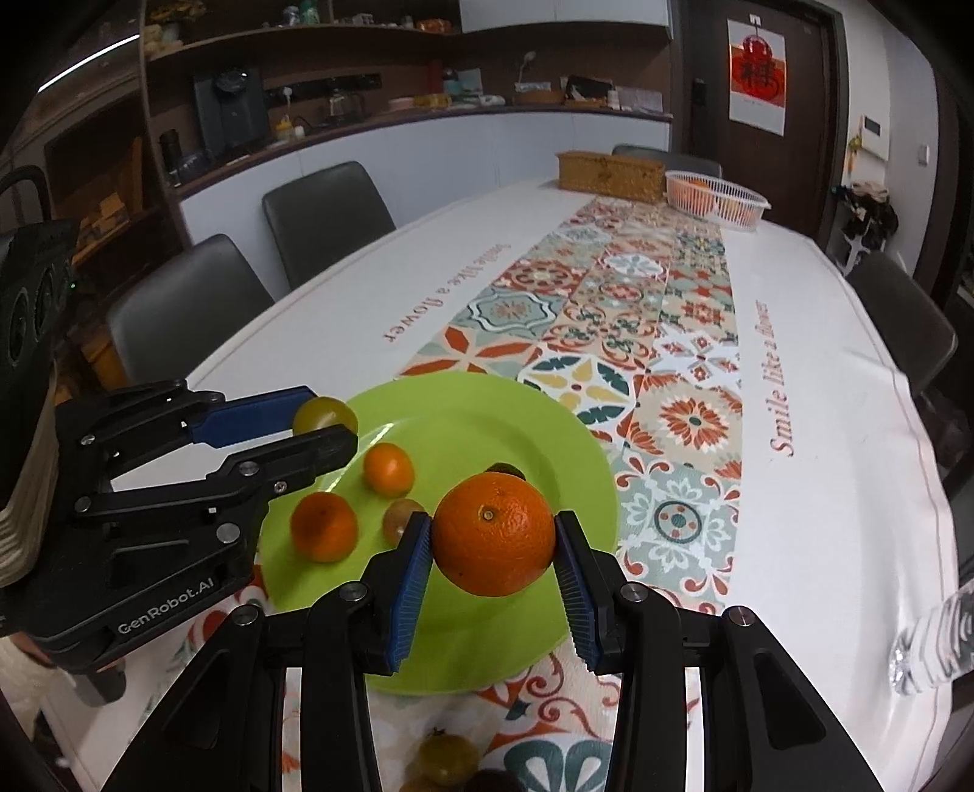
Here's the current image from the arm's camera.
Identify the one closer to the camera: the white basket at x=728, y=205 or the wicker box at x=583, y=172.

The white basket.

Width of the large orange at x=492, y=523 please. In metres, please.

Around 0.035 metres.

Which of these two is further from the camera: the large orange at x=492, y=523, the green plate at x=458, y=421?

The green plate.

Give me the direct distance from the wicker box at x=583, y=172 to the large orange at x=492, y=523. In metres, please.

Around 0.907 metres.

